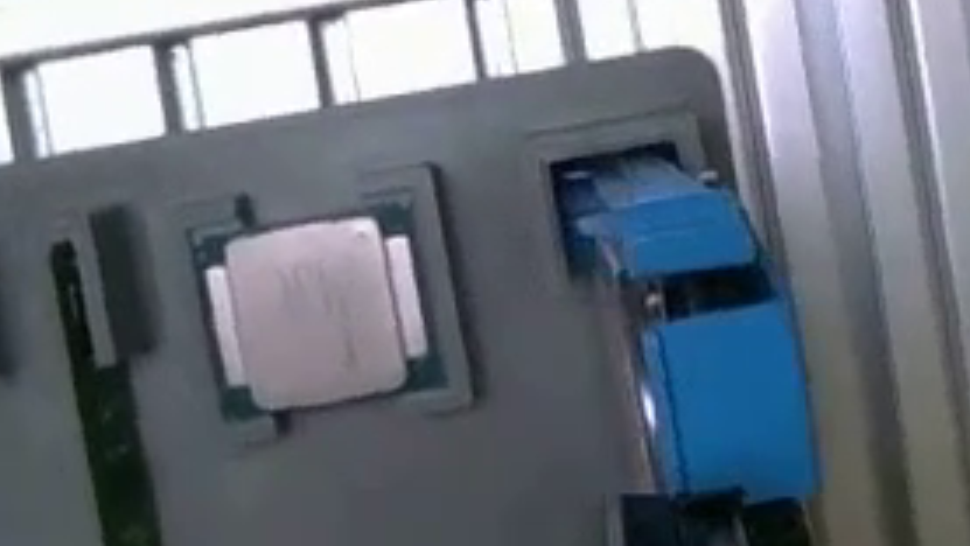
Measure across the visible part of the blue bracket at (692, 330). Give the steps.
True size ~ 2.2 cm
Endpoints: (634, 355), (782, 293)
Apparent size = sqrt((782 - 634)**2 + (355 - 293)**2) = 160 px
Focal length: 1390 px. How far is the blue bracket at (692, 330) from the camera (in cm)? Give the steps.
Distance from the camera = focal length * true size / apparent size = 1390 * 2.2 / 160 = 19.1 cm
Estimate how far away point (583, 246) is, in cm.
33.4
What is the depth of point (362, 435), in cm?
33.7
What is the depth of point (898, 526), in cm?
34.0
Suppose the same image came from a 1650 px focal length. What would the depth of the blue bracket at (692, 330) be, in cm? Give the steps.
Distance from the camera = focal length * true size / apparent size = 1650 * 2.2 / 160 = 22.7 cm
